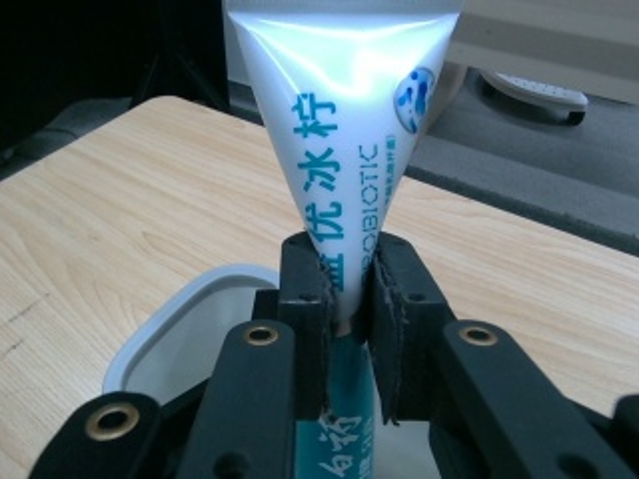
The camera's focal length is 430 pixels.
Q1. Need to know the nearer one: point 402,416 or point 118,344. Tell me briefly.
A1. point 402,416

Q2. Checking: how far is the white tube at 336,120 from my camera right now, in centimetres? Tell me briefly.
A2. Looks like 7.7 centimeters.

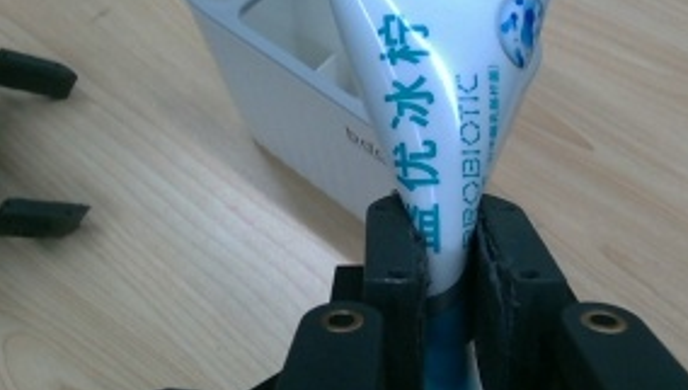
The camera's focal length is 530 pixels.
Q3. Need to know the nearer one: point 214,347 or point 408,107. Tell me briefly.
A3. point 408,107

Q4. Checking: how far is the white-and-blue plastic toothpaste tube at 432,105 from my camera right now, in centimetres? Tell me briefly.
A4. Looks like 8.2 centimeters.

